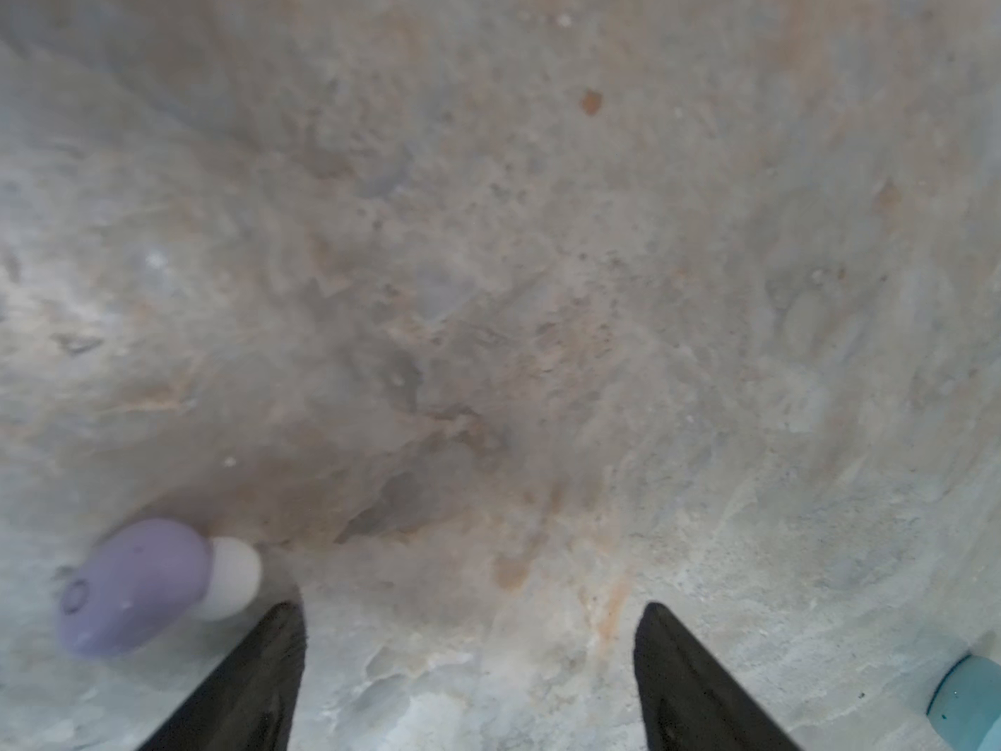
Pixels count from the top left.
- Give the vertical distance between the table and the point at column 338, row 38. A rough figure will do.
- about 0 centimeters
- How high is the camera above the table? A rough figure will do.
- about 8 centimeters
